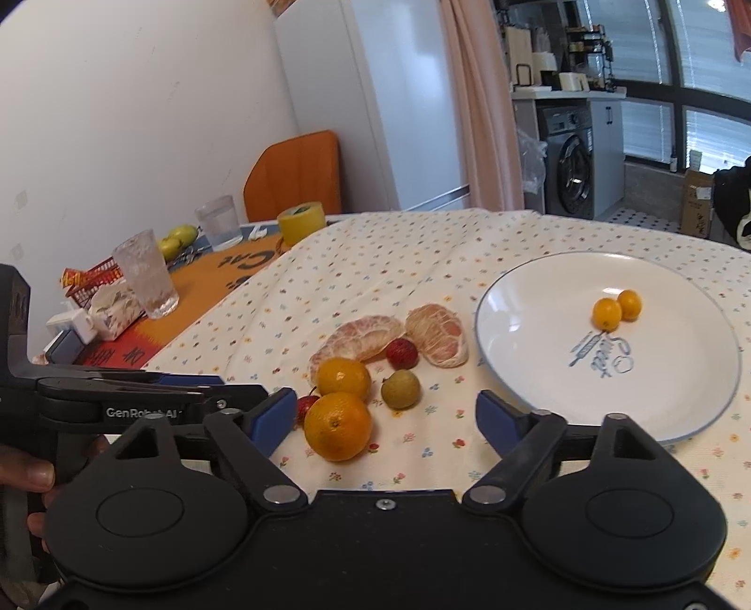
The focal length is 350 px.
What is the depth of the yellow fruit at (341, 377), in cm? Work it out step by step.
Real size ~ 3.8 cm
Opposite edges: (317, 375), (371, 381)
Apparent size = sqrt((371 - 317)**2 + (381 - 375)**2) = 54 px
Distance from the camera = focal length * real size / apparent size = 350 * 3.8 / 54 = 24.6 cm
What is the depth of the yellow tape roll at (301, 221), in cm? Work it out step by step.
Real size ~ 7.9 cm
Opposite edges: (281, 231), (324, 214)
Apparent size = sqrt((324 - 281)**2 + (231 - 214)**2) = 46 px
Distance from the camera = focal length * real size / apparent size = 350 * 7.9 / 46 = 60.1 cm
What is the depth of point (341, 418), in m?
0.198
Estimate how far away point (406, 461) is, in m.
0.201
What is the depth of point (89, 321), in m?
0.415
